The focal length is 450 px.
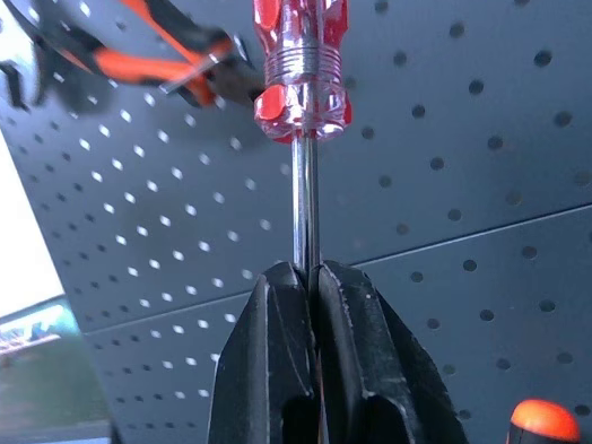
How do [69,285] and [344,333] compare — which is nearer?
[344,333]

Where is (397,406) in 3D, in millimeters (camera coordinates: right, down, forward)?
(14, 25, 61)

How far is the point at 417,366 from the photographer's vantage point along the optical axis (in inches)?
2.69

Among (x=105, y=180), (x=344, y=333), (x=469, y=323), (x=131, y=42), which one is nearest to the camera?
(x=344, y=333)

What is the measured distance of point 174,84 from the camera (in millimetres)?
251

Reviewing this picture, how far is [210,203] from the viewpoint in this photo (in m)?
0.295

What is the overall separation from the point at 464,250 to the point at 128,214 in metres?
0.233

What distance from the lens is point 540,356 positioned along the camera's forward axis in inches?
9.34

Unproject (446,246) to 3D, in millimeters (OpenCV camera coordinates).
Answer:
(79, 13, 240)

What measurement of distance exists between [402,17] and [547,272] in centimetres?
14.4

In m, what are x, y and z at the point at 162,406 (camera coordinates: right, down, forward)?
(-0.117, 0.161, 0.377)

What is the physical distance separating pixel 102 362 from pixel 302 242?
372 mm

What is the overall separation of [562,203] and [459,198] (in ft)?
0.149

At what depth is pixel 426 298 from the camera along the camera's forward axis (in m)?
0.251

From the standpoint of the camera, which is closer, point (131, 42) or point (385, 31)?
point (385, 31)

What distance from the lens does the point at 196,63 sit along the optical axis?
24.1 cm

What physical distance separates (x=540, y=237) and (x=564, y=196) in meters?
0.022

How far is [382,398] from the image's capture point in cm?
6.2

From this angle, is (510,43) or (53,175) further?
(53,175)

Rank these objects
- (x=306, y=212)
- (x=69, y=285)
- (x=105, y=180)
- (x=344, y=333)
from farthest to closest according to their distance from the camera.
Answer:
(x=69, y=285) → (x=105, y=180) → (x=306, y=212) → (x=344, y=333)

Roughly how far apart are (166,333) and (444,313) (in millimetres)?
213

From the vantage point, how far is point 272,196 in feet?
0.898

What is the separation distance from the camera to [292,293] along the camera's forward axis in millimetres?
81
